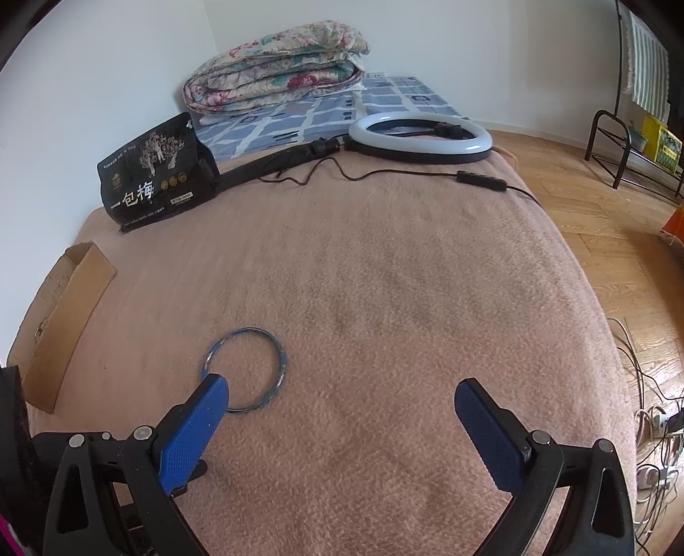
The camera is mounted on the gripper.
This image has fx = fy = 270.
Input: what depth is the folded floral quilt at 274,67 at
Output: approximately 79.2 cm
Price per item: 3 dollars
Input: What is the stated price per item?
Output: 3 dollars
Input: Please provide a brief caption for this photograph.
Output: A robotic gripper is positioned above a bed on which a thin ring, a black bag and a ring light are lying.
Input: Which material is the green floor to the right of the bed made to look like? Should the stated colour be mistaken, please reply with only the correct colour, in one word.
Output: Brown
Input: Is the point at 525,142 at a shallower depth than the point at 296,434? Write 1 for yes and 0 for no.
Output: 0
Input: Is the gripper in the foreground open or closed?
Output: It is open.
